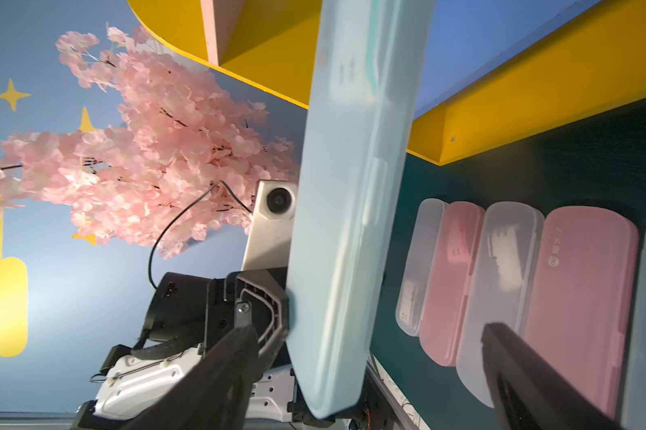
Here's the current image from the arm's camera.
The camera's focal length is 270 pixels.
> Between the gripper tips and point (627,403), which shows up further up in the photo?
In the photo, the gripper tips appear further up.
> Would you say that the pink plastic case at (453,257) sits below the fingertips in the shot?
No.
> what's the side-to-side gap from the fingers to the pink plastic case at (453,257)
To line the gripper up with the pink plastic case at (453,257), it needs to move 0.134 m right.
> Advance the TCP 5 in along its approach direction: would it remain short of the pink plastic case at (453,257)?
Yes.
